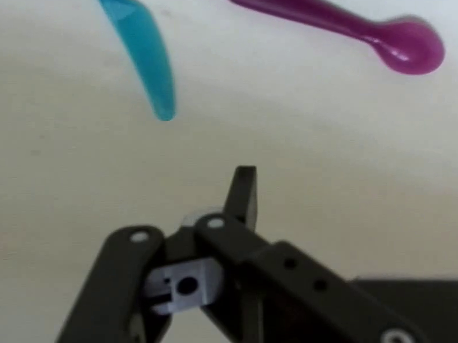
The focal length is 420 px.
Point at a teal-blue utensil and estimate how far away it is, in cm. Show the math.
Location: (129, 15)
Opposite edges: (112, 23), (143, 6)
Size in pixels = √((143 − 112)² + (23 − 6)²) = 35 px
Physical size ≈ 2.2 cm
Depth = focal length × physical size ÷ size in pixels = 420 × 2.2 ÷ 35 = 26.4 cm
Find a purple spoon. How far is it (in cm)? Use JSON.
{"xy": [404, 40], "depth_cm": 28.4}
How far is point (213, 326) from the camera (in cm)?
35.3
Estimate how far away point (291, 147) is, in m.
0.309
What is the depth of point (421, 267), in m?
0.372
